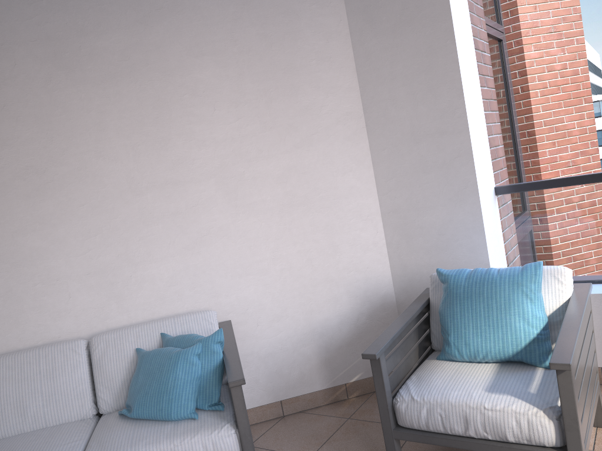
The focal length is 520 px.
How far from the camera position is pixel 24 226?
275 cm

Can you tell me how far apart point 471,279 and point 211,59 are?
1.80 metres

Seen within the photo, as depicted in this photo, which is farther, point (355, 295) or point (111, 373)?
point (355, 295)

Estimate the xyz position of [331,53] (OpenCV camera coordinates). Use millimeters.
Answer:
(174, -994, 3003)

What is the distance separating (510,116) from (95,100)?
150 inches

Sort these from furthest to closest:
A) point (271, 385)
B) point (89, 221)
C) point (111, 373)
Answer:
point (271, 385), point (89, 221), point (111, 373)

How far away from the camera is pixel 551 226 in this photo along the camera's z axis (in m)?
2.93

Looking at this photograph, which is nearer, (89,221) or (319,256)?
(89,221)

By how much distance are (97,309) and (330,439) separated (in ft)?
4.70

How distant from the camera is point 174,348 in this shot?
2.48m

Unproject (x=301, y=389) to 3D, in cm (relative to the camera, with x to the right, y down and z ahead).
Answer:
(1, 97, 309)

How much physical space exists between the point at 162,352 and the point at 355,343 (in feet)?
3.91

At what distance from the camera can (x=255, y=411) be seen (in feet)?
9.99

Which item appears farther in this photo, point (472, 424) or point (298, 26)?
point (298, 26)

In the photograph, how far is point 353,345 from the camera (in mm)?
3135

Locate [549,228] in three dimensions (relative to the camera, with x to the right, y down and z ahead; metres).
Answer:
(1.40, 0.01, 2.94)

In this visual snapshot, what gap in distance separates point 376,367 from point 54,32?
91.7 inches

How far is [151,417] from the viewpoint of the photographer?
2.33 metres

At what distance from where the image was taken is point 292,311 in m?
3.05

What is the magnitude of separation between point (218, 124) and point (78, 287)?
1.17 meters

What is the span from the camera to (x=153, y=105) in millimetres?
2835

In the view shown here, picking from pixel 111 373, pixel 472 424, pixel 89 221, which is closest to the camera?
pixel 472 424

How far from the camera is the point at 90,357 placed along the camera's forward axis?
2.72 m
